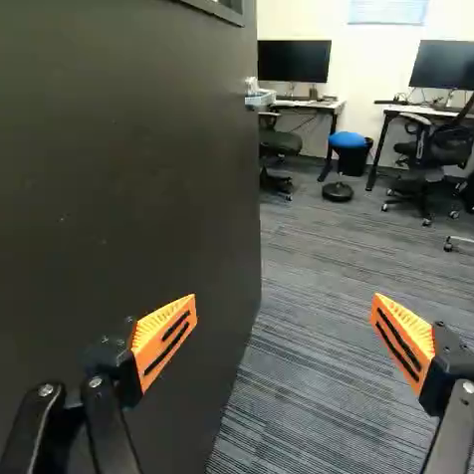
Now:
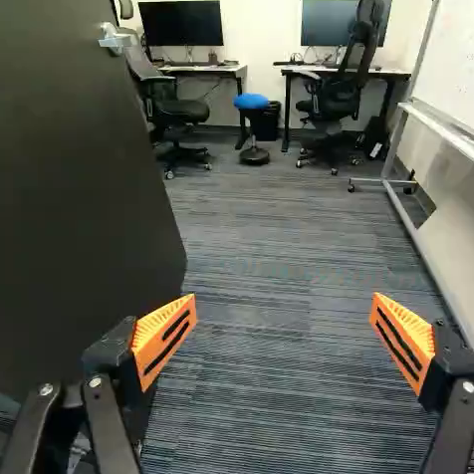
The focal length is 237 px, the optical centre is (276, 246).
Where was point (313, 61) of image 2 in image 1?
[419, 102]
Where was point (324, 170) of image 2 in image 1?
[414, 219]
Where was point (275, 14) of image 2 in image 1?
[386, 54]
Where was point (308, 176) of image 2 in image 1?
[395, 223]
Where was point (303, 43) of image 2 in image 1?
[411, 84]
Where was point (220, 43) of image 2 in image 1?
[324, 80]
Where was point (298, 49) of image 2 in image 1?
[404, 89]
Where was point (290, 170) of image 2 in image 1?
[375, 213]
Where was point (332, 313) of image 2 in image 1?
[419, 413]
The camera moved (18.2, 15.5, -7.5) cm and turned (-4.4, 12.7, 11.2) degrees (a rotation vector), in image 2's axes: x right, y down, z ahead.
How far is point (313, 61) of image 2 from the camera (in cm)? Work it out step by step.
In image 1: (419, 102)
Lens distortion: small
Corrected for the turn = (419, 102) rotated by (4.4, -12.7, -11.2) degrees = (331, 71)
Disparity in x = 331 - 313 = 18 px
Pixels from centre = 331 - 276 = 55 px
Depth = (focal length * move right - pixels from centre * move ahead) / disparity = (237 * 18.2 - 55 * (-7.5)) / 18 = (4313.4 - (-412.5)) / 18 = 4725.9 / 18 = 262.5 cm
